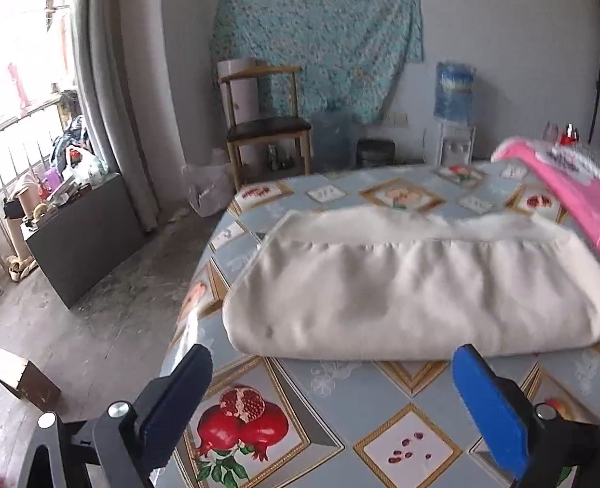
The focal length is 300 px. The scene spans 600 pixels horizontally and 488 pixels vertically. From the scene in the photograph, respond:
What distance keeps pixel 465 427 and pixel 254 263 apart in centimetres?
29.9

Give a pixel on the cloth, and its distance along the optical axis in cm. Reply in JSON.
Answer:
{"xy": [420, 299], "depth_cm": 29.1}

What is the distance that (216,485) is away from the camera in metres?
0.18

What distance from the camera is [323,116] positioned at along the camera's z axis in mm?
1724

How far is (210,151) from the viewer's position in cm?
175.8

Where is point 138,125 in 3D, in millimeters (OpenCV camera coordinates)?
(-953, -702, 1448)

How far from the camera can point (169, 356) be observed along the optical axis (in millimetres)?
317

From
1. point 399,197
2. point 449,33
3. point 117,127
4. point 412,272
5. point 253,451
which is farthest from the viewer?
point 449,33

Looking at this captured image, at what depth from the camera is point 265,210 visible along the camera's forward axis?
0.54 m

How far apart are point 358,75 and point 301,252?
1.74m

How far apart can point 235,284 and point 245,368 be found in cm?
9.8

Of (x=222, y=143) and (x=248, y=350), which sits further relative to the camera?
(x=222, y=143)

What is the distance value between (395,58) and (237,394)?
6.552 feet

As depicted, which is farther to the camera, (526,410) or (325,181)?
(325,181)

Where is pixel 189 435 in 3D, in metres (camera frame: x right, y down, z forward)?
(-0.106, 0.171, 0.217)

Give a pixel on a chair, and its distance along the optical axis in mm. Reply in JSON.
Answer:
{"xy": [266, 126], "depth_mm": 1404}

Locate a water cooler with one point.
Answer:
(454, 111)

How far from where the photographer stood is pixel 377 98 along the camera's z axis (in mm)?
1726

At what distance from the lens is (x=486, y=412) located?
69 millimetres

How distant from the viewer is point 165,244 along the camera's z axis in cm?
138.0

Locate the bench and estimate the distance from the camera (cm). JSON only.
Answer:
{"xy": [329, 430], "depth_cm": 21.4}
